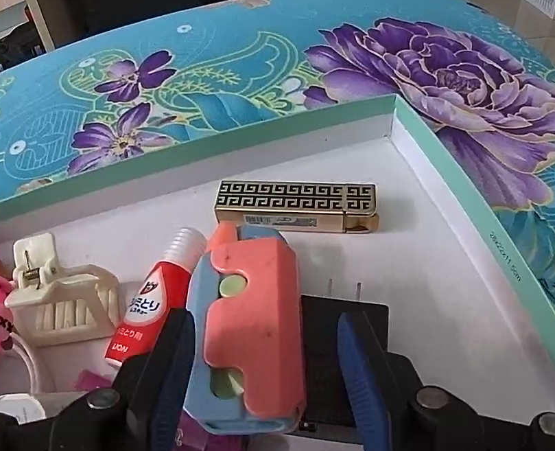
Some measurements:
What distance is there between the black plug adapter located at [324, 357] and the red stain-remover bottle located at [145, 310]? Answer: 3.1 inches
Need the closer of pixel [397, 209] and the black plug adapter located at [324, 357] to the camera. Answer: the black plug adapter located at [324, 357]
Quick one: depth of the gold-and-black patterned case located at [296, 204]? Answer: 8.2 inches
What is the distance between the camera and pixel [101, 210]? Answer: 9.1 inches
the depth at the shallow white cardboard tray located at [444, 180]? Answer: 8.2 inches
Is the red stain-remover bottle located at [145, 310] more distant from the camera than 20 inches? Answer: nope
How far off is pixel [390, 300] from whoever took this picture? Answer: 7.4 inches
